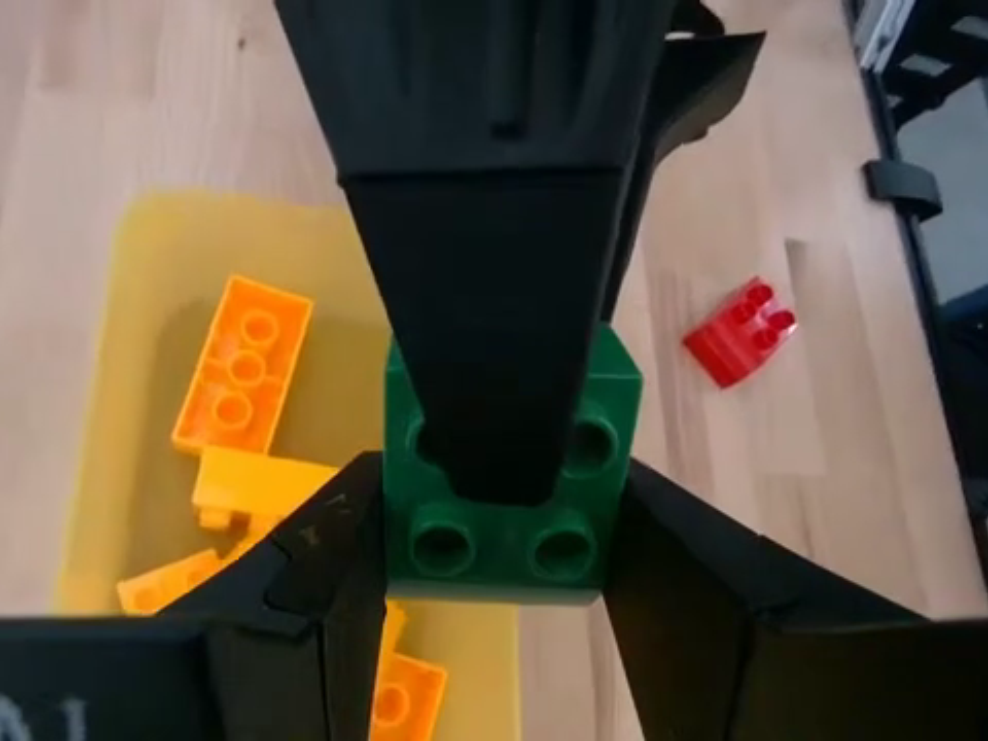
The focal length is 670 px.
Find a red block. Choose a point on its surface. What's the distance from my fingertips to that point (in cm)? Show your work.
Where the fingertips would meet: pixel (486, 494), depth ≈ 11.0 cm
Red block: pixel (737, 338), depth ≈ 30.9 cm
Ahead = object depth − fingertip depth = 30.9 − 11.0 = 19.9 cm
Right of the fingertips ≈ 13.6 cm
Down from the fingertips ≈ -3.7 cm
Total distance = √(ahead² + right² + down²) = √(19.9² + 13.6² + (-3.7)²) = 24.4 cm
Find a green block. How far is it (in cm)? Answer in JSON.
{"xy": [472, 548], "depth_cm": 8.8}
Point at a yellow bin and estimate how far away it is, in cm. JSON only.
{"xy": [198, 237], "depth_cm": 21.6}
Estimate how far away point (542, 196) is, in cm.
6.3
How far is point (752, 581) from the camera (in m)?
0.06
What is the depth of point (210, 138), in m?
0.28
